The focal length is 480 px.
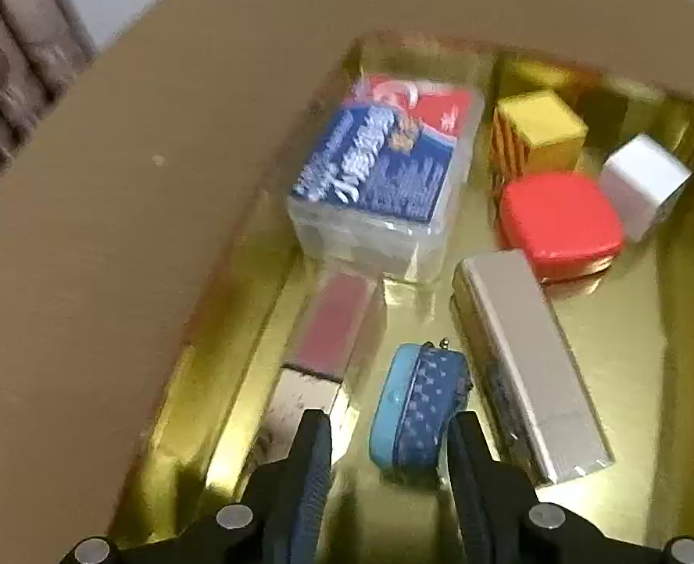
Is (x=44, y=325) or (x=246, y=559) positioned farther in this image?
(x=44, y=325)

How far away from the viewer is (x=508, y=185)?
0.636 ft

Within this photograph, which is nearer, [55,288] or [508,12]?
[55,288]

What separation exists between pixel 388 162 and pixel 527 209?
0.060m

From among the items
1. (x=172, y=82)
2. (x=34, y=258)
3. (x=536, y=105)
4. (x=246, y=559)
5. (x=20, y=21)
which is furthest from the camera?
(x=20, y=21)

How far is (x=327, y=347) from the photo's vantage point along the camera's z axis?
160 millimetres

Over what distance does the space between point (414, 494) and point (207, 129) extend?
0.227 metres

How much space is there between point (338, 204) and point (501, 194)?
0.071 meters

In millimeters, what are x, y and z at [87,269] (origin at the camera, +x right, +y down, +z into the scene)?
(-136, -8, 226)

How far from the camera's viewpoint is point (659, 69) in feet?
0.879

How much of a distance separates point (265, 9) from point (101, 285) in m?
0.267

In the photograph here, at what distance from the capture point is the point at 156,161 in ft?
0.859

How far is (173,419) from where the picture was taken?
13.2cm

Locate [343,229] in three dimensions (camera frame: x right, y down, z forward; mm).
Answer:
(-1, -20, 178)

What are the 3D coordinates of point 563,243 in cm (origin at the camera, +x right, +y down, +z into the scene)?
(8.5, -1.6, 17.7)

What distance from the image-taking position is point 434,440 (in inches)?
5.34

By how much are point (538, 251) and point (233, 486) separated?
0.145 meters

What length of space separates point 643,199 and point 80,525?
27.2 cm

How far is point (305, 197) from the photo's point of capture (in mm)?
179

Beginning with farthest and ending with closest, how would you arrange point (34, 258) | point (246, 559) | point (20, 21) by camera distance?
1. point (20, 21)
2. point (34, 258)
3. point (246, 559)

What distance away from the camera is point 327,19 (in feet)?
1.076

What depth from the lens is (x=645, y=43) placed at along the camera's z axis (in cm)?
28.7

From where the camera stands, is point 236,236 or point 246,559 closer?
point 246,559
